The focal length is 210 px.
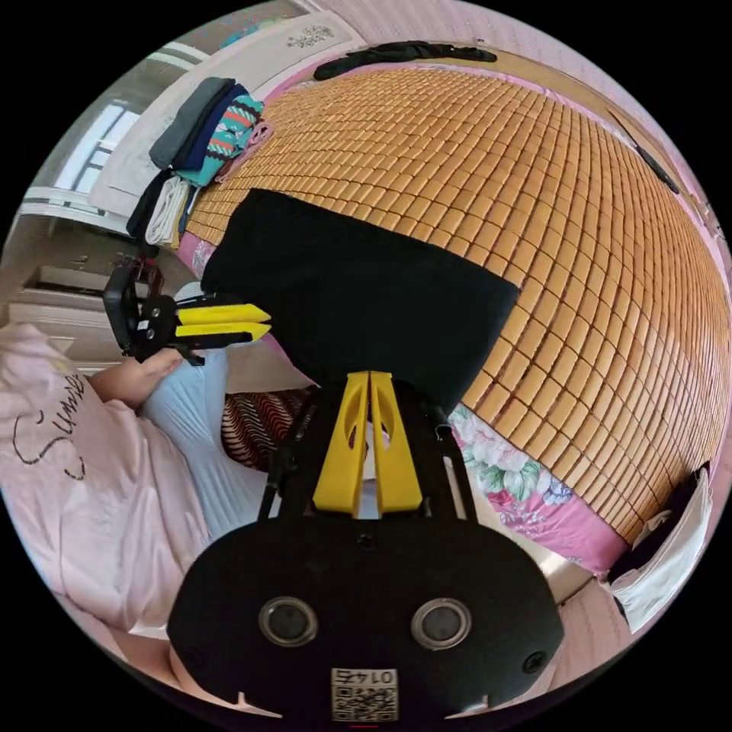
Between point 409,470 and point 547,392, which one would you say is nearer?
point 409,470

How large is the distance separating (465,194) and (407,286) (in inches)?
8.23

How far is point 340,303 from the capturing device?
32.1 centimetres

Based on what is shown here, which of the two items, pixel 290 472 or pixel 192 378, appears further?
pixel 192 378

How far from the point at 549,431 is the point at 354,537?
326 millimetres

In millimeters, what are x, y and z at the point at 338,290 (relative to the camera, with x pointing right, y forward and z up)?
(-43, 322, 128)

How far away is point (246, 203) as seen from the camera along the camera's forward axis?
0.383 metres

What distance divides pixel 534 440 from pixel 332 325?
0.350 meters

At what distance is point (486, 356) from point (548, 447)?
6.69 inches

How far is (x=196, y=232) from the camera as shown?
55.0 centimetres

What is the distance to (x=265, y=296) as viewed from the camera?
378mm

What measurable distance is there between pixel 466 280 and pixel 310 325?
0.249 m

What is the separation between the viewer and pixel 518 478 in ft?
0.808

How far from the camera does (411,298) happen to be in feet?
0.924

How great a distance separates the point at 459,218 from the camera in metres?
0.268

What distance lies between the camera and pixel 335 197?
0.344 meters

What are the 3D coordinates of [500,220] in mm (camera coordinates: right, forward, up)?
(211, 243, 236)

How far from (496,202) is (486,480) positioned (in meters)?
0.444

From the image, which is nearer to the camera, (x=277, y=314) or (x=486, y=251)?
(x=486, y=251)

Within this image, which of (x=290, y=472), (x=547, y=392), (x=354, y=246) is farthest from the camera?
(x=354, y=246)

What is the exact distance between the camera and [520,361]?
0.246 m

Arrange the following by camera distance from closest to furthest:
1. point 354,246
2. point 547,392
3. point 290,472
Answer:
1. point 290,472
2. point 547,392
3. point 354,246

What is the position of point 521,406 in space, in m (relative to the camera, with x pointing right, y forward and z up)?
(0.214, 0.246, -0.048)
